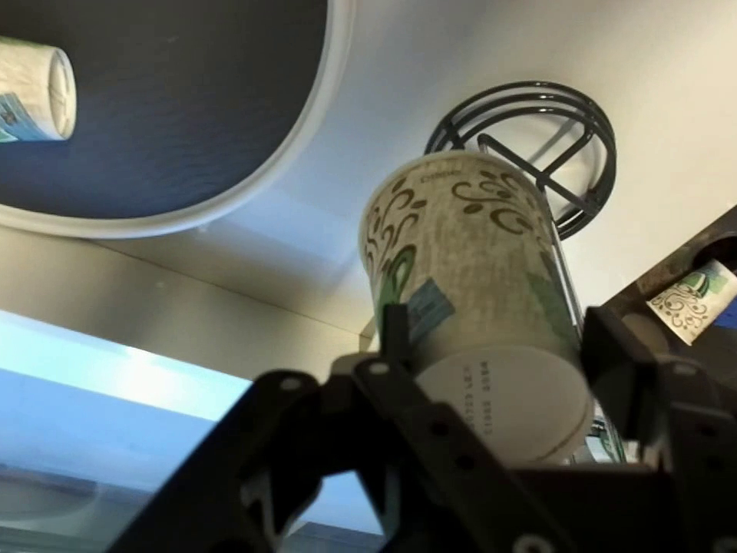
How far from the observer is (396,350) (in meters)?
0.135

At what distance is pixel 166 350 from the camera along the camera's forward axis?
1.785ft

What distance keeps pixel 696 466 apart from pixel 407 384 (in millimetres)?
54

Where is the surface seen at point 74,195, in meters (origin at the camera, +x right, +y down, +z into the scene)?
(-0.249, -0.069, 0.490)

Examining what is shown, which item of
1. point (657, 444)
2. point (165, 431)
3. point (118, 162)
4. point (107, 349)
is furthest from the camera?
point (165, 431)

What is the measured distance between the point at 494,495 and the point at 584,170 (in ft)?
1.487

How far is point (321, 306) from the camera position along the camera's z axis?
62.9cm

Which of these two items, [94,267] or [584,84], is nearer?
[584,84]

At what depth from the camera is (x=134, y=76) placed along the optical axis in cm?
41.4

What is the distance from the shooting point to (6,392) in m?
0.606

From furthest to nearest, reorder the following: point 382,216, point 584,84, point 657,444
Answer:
1. point 584,84
2. point 382,216
3. point 657,444

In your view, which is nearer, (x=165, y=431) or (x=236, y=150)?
(x=236, y=150)

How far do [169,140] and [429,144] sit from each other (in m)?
0.209

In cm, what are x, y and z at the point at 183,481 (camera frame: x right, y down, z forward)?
(-2.9, 3.2, 9.0)

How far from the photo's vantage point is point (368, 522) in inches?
35.55

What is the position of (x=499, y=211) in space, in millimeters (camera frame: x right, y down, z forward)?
(47, -23, 199)

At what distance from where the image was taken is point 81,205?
1.629 ft

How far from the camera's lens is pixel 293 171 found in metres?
0.493

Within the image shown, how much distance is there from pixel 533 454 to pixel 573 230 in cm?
37.2

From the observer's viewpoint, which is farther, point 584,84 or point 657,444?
point 584,84

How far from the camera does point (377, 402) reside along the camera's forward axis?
0.110 metres

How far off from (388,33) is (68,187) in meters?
0.294

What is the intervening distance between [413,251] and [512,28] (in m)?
0.278
